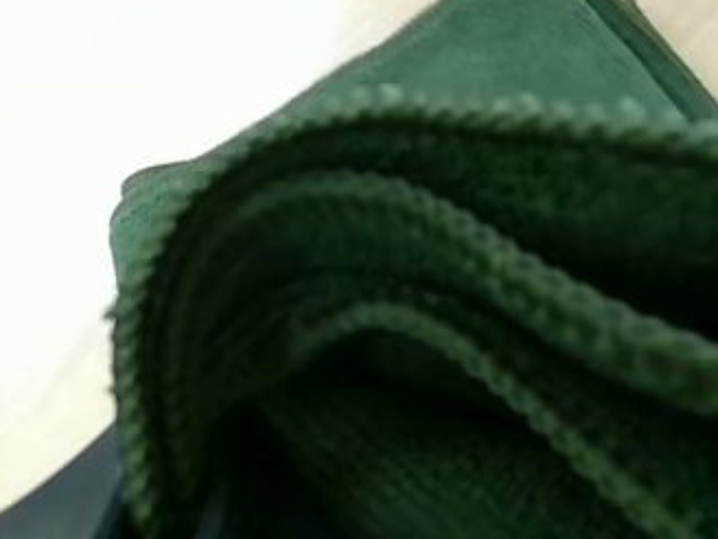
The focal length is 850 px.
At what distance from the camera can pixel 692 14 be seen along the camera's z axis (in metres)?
0.275

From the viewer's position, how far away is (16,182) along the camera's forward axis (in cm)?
35.4

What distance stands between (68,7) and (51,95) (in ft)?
0.165

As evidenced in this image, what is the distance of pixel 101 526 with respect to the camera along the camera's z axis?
7.4cm

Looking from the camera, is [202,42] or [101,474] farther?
[202,42]

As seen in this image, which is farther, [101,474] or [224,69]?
[224,69]

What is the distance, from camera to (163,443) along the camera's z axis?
84 millimetres

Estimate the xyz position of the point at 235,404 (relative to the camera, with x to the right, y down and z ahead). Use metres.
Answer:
(-0.015, 0.016, 0.100)

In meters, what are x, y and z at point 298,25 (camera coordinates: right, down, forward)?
(-0.024, -0.098, 0.331)

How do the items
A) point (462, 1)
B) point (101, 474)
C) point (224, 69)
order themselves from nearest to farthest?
point (101, 474) < point (462, 1) < point (224, 69)

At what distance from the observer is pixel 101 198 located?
333 mm

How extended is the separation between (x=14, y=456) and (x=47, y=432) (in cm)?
1.5

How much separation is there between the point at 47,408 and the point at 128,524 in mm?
246

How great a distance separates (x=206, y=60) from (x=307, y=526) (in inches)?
11.41

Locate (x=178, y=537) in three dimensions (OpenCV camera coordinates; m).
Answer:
(-0.017, 0.025, 0.081)

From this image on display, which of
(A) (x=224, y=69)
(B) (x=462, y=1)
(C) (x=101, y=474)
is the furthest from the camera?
(A) (x=224, y=69)

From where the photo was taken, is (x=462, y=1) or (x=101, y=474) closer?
(x=101, y=474)

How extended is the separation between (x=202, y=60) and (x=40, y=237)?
9.8cm

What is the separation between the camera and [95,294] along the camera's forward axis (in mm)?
316

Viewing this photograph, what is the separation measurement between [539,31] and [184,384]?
0.704ft

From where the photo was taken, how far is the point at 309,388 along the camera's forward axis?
10.3 centimetres

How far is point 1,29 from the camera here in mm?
400

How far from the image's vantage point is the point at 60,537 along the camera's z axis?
0.234 ft
